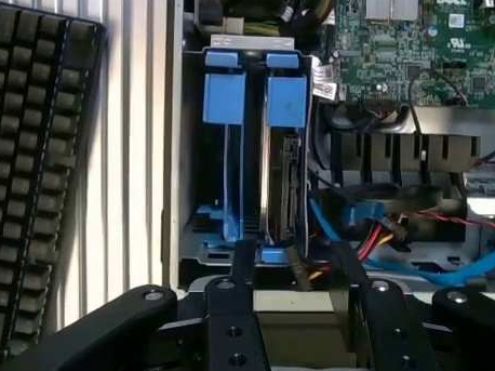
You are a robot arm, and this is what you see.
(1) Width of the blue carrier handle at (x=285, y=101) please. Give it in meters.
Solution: Approximately 0.021 meters.
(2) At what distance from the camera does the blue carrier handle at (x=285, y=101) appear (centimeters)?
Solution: Approximately 22.8 centimeters.
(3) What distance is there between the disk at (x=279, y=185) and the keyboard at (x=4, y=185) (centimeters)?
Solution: Approximately 25.1 centimeters.
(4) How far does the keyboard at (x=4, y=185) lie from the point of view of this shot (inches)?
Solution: Approximately 13.8 inches.
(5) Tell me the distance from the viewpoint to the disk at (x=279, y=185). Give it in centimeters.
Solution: Approximately 23.6 centimeters.
